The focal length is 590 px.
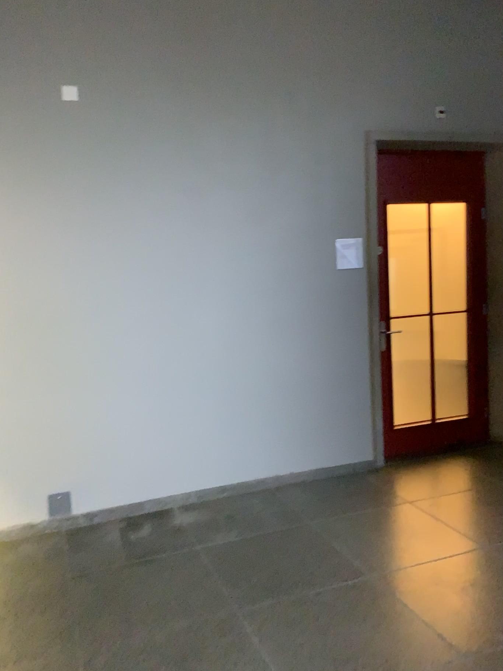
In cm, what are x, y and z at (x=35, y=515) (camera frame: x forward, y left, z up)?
(360, 133, -110)

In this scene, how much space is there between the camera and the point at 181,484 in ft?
12.9

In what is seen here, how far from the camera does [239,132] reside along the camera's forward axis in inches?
152

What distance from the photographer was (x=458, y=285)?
15.6 feet

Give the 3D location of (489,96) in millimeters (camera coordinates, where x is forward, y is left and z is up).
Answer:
(4494, -1836, 1843)

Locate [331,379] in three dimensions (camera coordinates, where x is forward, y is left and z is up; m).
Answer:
(4.25, -0.58, -0.32)

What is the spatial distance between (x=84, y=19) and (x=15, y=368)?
212 cm

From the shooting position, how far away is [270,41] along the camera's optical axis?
3.88 m

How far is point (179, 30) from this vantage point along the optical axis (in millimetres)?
3669

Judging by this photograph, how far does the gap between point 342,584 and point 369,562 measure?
0.26 m

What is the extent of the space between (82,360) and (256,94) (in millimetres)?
2080

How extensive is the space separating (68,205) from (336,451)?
2.52m

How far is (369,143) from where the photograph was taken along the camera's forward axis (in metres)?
4.20

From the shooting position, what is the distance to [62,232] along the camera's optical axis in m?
3.53

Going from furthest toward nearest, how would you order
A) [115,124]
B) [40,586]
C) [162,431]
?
[162,431] > [115,124] > [40,586]

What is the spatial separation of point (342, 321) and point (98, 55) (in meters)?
2.36

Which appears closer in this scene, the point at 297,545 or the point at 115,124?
the point at 297,545

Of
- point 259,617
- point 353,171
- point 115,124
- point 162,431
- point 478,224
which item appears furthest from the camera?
point 478,224

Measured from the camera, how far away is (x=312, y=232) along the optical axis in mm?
4102

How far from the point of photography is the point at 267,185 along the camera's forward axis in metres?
3.96

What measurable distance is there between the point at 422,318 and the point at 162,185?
2.32 metres

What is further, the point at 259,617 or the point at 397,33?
the point at 397,33
